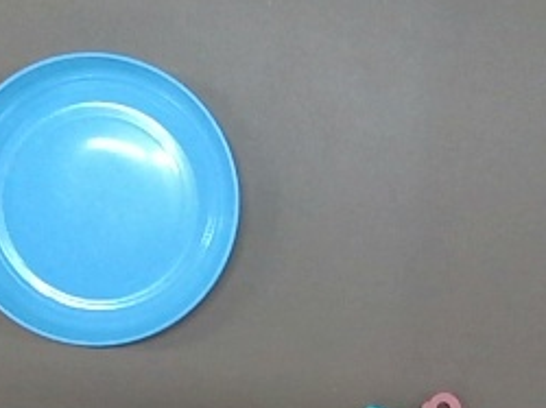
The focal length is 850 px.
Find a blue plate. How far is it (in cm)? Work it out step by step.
Pixel: (90, 177)
Edges: (92, 53), (92, 345)
Apparent size = 345 - 53 = 292 px
Real size ≈ 20.0 cm
Distance from the camera = focal length × real size / apparent size = 850 × 20.0 / 292 = 58.2 cm
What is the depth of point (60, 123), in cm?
59.3
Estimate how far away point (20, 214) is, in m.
0.599
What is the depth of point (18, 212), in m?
0.599
